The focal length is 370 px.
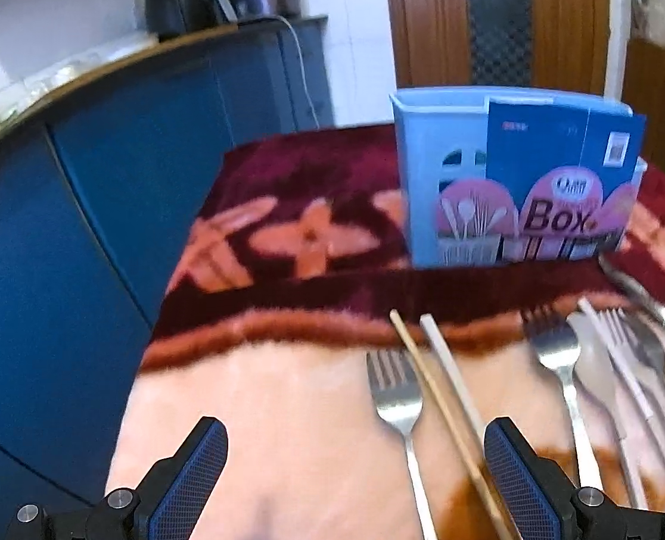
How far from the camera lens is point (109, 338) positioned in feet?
1.93

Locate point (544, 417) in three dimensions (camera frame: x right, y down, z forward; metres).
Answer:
(0.105, 0.071, 0.149)

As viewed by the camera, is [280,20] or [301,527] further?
[280,20]

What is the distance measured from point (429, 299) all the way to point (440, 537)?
14.1 centimetres

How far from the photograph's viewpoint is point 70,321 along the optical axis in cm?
50.2

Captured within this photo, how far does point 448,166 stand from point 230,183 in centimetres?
27.9

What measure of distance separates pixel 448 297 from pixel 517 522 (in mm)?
162

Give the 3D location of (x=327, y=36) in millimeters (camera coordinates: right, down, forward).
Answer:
(-40, -996, 1330)

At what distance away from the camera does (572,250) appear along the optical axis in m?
0.23

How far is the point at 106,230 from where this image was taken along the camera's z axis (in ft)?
1.85

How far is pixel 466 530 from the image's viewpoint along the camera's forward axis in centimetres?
11.8

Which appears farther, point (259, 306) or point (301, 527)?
point (259, 306)

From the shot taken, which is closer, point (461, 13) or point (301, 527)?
point (301, 527)

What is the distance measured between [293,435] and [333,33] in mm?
1581

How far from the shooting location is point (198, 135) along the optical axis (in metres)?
0.78

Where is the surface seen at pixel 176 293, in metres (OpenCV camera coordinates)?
(-0.134, 0.017, 0.294)

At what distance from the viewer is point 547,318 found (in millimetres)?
188

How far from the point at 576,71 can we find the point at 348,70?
0.94 meters

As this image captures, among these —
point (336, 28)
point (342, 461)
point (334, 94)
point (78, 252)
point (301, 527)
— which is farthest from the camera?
point (334, 94)

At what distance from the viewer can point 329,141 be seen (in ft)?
1.52

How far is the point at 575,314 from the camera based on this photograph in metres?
0.18

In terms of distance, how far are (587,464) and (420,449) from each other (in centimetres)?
8.2

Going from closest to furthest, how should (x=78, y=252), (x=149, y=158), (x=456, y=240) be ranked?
1. (x=456, y=240)
2. (x=78, y=252)
3. (x=149, y=158)
